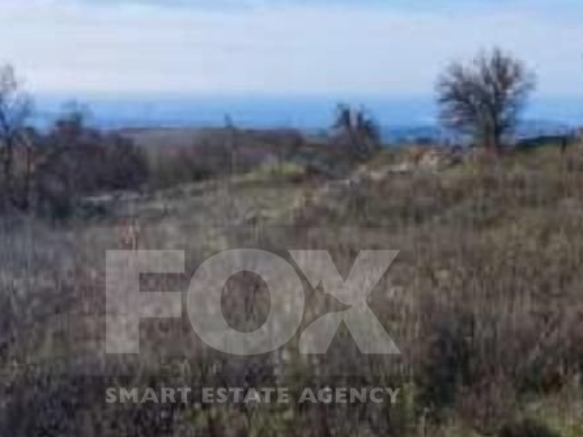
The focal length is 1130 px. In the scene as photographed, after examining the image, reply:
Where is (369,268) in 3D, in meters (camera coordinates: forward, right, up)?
(10.90, 0.75, -0.49)

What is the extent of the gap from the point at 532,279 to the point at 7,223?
10.9 meters

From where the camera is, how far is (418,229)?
14.0m

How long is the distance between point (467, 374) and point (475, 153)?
1848cm

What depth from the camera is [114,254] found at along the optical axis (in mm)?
11717

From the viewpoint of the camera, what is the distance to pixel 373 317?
793 centimetres

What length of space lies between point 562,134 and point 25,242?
55.7ft

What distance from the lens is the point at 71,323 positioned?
27.9 feet

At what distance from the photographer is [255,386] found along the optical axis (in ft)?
22.4

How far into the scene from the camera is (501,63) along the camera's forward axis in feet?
94.6

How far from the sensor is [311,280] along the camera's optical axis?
10159 mm

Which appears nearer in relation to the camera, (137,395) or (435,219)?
(137,395)

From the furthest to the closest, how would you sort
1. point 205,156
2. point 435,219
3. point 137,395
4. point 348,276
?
point 205,156, point 435,219, point 348,276, point 137,395

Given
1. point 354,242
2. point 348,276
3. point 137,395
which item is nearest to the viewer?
point 137,395

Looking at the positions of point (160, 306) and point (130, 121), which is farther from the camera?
point (130, 121)

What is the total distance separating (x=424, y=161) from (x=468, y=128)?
13.8ft

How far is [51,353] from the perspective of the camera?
738 centimetres

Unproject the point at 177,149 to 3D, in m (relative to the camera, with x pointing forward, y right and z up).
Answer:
(32.09, -3.24, 1.92)

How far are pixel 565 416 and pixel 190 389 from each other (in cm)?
218

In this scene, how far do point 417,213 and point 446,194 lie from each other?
5.94ft

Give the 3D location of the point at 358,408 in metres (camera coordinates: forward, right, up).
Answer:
(6.32, 0.38, -1.07)

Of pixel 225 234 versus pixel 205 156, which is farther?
pixel 205 156

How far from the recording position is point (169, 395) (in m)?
6.60
